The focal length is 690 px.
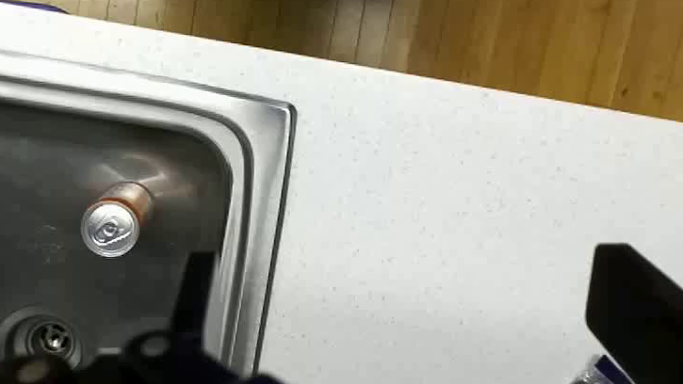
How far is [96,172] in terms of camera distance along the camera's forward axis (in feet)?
2.310

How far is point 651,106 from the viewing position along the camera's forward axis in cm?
165.6

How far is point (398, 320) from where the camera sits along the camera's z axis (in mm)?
675

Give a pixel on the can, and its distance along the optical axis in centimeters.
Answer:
(118, 217), 64.9 centimeters

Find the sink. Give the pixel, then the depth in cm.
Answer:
(269,176), 62.4 cm

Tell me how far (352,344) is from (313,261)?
9.3 centimetres

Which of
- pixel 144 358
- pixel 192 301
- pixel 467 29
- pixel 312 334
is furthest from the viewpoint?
pixel 467 29

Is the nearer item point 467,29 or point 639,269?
point 639,269

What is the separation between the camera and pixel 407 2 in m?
1.527

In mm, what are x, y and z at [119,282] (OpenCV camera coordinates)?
(-241, 99, 727)

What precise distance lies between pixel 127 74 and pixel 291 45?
0.938m

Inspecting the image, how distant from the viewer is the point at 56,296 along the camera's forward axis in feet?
2.358

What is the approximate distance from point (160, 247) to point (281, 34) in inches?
34.18

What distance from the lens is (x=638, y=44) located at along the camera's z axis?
1626mm

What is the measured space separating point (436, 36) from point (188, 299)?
1.483 meters

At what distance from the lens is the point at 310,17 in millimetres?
1499

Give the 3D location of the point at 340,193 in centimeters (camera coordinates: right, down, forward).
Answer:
(-0.2, 0.1, 64.6)

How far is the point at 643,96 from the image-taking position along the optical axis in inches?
64.92

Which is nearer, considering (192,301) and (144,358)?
(144,358)
